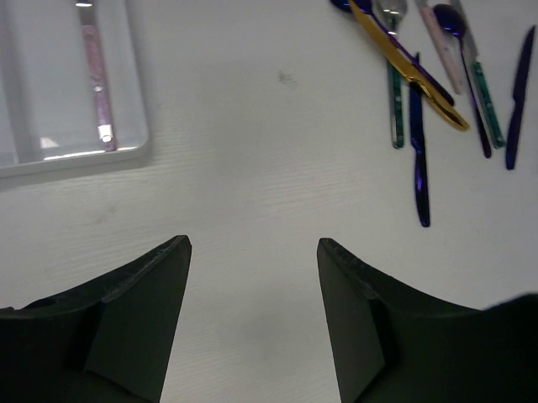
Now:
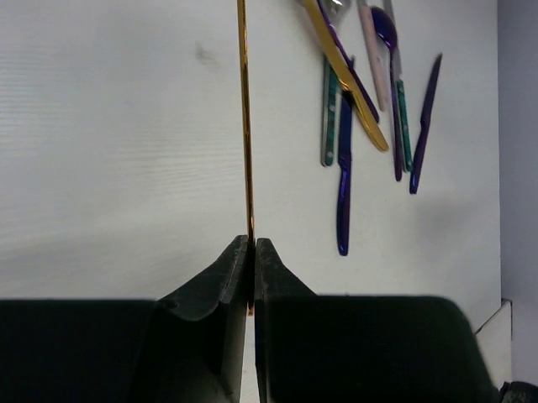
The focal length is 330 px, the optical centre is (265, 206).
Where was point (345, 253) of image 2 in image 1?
[428, 225]
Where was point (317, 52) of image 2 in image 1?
[380, 57]
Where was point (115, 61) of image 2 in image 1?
[227, 93]
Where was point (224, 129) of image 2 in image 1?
[304, 127]
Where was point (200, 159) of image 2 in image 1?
[287, 151]
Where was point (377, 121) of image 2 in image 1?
[451, 103]
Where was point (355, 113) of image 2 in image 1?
[425, 100]
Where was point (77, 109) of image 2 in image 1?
[207, 125]
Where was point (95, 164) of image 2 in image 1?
[218, 158]
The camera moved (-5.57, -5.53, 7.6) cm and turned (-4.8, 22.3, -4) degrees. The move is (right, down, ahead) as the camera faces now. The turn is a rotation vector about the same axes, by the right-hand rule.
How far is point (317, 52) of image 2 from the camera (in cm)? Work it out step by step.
In image 1: (380, 57)
Lens distortion: small
Corrected for the turn = (380, 57) rotated by (4.8, -22.3, 4) degrees = (260, 37)
Shift in x = 260 - 317 = -57 px
Pixels from centre = 260 - 265 = -5 px
Depth = (focal length · move right - pixels from centre · move ahead) / shift = (330 · (-5.57) - (-5) · 7.6) / (-57) = (-1838.1 - (-38)) / (-57) = -1800.1 / (-57) = 31.6 cm
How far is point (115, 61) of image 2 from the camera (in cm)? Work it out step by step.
In image 1: (227, 93)
Lens distortion: small
Corrected for the turn = (227, 93) rotated by (4.8, -22.3, 4) degrees = (90, 36)
Shift in x = 90 - 115 = -25 px
Pixels from centre = 90 - 265 = -175 px
Depth = (focal length · move right - pixels from centre · move ahead) / shift = (330 · (-5.57) - (-175) · 7.6) / (-25) = (-1838.1 - (-1330)) / (-25) = -508.1 / (-25) = 20.3 cm
